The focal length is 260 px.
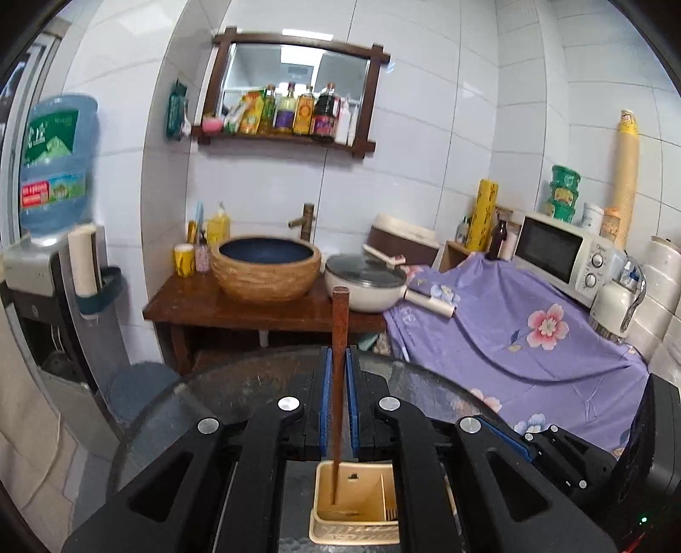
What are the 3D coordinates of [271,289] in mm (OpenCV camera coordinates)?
(-201, 9, 744)

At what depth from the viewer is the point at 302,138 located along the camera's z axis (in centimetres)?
87.7

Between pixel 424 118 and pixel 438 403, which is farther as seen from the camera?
pixel 424 118

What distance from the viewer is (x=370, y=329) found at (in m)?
0.82

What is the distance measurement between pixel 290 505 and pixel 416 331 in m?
0.67

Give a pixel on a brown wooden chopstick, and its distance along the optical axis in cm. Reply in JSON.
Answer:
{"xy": [339, 336], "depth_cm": 11.8}

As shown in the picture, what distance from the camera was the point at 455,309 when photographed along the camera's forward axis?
2.562 feet

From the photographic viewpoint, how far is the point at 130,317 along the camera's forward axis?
693 mm

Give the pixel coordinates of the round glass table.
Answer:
(221, 391)

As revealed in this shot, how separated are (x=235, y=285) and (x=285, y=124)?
0.63 m

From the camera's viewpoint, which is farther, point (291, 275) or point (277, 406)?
point (291, 275)

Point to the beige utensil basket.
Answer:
(324, 530)

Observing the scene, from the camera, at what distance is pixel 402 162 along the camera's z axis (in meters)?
1.08

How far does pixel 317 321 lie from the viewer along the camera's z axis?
0.77 m

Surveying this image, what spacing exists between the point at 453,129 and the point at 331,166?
66.0 centimetres

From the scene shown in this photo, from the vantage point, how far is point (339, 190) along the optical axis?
1.08 metres

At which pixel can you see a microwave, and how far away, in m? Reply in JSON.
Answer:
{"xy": [558, 255], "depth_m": 0.722}

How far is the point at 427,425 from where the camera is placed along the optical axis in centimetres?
6.6

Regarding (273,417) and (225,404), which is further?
(225,404)

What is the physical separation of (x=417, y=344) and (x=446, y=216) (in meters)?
0.76

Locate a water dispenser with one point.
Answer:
(51, 272)

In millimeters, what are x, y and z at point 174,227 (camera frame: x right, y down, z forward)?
(-648, -228, 855)
